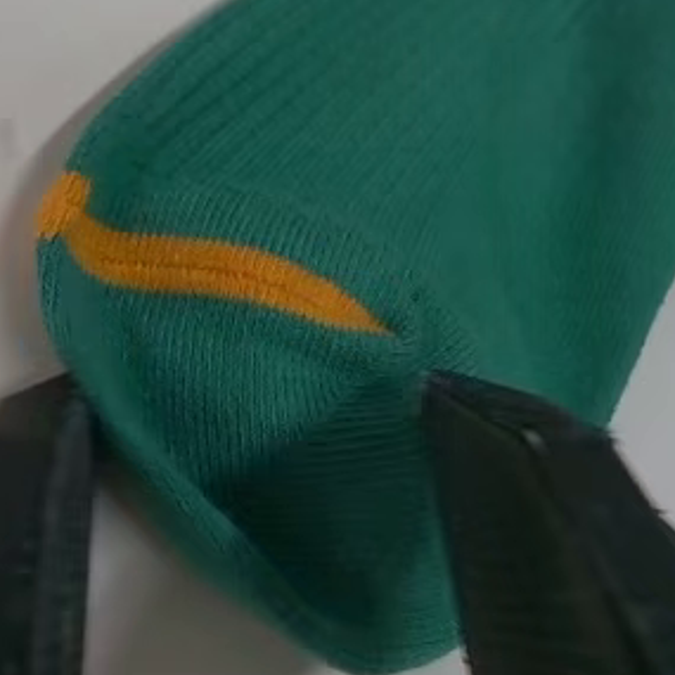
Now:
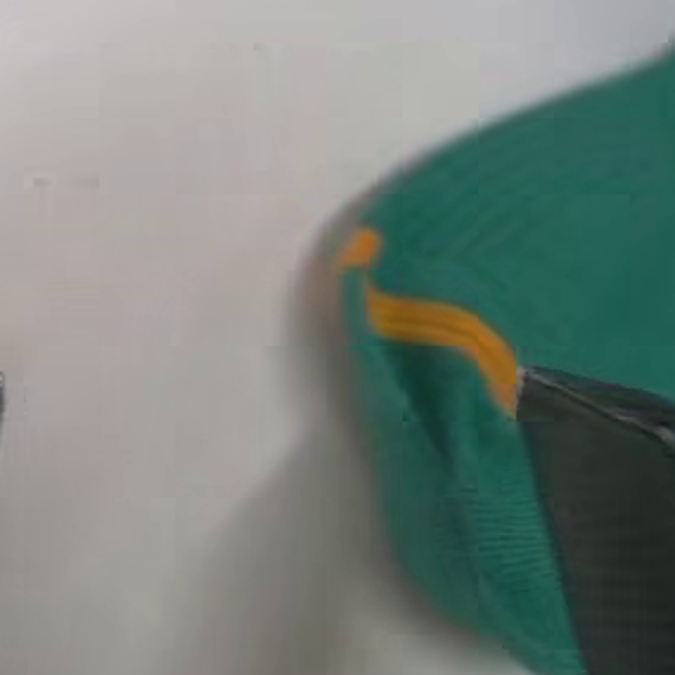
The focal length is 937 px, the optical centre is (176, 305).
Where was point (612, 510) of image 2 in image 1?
on the gripper
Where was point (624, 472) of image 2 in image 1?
on the gripper
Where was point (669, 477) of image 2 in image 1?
on the gripper
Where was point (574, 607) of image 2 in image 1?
on the gripper
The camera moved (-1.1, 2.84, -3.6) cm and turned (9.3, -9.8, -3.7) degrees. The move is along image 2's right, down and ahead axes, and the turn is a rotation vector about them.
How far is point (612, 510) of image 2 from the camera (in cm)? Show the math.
Match in image 1: it moves with the camera, so can't triangulate
Depth by eye ≈ 8.0 cm
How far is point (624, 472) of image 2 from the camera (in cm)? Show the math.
Match in image 1: it moves with the camera, so can't triangulate
Depth by eye ≈ 7.8 cm
